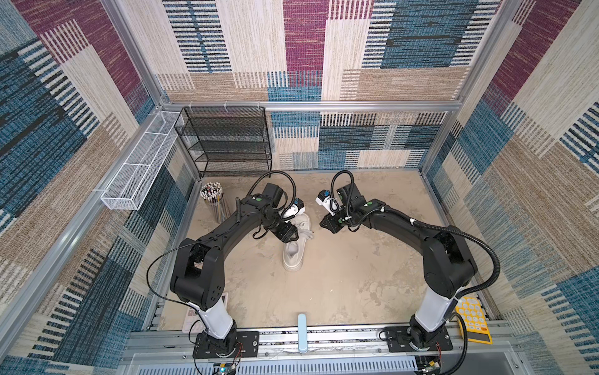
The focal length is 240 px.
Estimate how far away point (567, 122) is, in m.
0.582
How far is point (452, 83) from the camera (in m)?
0.918
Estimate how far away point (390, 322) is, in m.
0.793
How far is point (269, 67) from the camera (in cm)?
85.7
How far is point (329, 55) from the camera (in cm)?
82.7
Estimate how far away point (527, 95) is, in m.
0.682
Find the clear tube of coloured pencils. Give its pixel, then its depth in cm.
(212, 193), 90.5 cm
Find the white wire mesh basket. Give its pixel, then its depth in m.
(131, 183), 0.729 m
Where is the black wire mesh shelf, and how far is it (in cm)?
(219, 139), 110.5 cm
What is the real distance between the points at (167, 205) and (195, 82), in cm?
50.7
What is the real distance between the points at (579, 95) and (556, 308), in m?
0.539
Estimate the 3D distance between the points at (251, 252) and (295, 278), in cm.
20.6
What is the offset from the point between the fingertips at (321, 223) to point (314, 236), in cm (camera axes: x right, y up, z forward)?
-2.2, -6.1, 7.7
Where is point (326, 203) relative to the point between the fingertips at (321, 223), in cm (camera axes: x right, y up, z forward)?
0.9, 7.8, -7.4
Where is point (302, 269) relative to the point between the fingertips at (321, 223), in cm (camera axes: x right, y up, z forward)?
-7.5, -17.6, -0.4
